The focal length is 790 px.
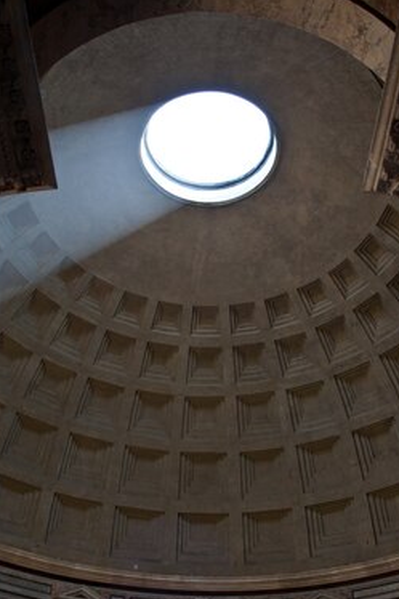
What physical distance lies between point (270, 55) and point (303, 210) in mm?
4236

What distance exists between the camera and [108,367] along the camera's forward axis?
70.6ft

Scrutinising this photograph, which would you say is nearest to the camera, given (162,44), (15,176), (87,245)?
(15,176)

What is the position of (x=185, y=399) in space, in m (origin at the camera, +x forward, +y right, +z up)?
(21.99, -0.41, -2.82)

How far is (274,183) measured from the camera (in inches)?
800

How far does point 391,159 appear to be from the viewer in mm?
9430

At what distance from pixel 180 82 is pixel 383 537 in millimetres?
12246

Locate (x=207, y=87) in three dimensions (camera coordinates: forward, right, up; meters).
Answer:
(18.54, 0.18, 4.92)

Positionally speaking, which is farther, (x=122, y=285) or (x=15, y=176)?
(x=122, y=285)

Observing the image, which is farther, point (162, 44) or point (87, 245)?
point (87, 245)

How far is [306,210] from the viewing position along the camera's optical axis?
2019cm

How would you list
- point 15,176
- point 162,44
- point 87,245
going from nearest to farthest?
point 15,176 → point 162,44 → point 87,245

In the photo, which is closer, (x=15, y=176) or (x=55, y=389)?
(x=15, y=176)

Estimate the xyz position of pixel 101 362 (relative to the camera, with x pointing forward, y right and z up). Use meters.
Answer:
(21.47, -2.68, -1.74)

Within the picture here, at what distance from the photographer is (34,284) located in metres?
20.1

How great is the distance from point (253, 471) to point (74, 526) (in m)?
5.15

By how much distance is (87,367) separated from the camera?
69.7 ft

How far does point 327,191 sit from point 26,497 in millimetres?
11065

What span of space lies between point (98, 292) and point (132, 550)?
7006mm

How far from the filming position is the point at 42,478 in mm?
20563

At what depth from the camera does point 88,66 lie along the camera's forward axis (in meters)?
17.6

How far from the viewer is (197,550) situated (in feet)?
69.2

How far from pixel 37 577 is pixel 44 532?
1.18 metres
